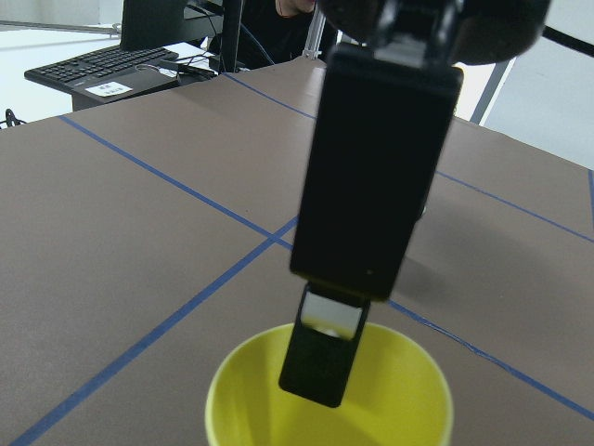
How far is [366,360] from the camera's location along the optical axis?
0.18 m

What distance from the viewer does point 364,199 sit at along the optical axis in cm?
10.1

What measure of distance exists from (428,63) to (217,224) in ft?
1.49

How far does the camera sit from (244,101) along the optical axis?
86.6 cm

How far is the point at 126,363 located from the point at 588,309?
1.850 ft

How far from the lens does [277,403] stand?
0.17 m

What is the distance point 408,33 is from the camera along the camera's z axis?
0.322 ft

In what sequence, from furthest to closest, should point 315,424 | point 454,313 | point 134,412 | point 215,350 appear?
point 454,313, point 215,350, point 134,412, point 315,424

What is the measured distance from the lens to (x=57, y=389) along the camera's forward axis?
0.32m

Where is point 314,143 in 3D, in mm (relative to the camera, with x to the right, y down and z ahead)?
(4, -19, 100)

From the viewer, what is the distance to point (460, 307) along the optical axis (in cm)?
50.8

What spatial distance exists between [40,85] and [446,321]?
938 mm

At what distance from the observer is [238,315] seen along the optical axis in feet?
1.38

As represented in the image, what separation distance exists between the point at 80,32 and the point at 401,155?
1.48 metres

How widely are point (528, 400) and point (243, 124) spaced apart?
0.60 m

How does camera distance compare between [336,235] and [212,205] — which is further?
[212,205]

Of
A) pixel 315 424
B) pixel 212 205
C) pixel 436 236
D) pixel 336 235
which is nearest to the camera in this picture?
pixel 336 235

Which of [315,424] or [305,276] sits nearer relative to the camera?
[305,276]

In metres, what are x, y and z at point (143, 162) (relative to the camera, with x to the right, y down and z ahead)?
(-0.215, -0.087, 0.602)

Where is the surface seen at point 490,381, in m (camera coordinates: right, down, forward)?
(0.192, 0.155, 0.427)

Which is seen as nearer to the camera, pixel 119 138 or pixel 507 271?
pixel 507 271

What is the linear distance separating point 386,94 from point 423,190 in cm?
2.3

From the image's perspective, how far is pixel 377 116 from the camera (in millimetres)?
94
